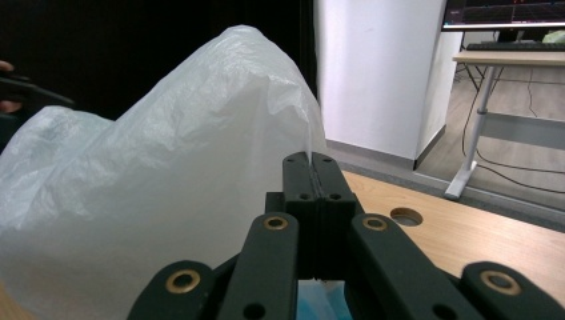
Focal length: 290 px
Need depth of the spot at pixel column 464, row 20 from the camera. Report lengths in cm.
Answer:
142.7
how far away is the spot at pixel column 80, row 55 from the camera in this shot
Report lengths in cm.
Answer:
104.8
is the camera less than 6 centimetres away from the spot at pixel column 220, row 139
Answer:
Nope
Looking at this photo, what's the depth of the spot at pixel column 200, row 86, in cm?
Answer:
15.2
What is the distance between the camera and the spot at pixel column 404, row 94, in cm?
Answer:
167.9
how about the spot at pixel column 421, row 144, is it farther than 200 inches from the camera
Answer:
Nope
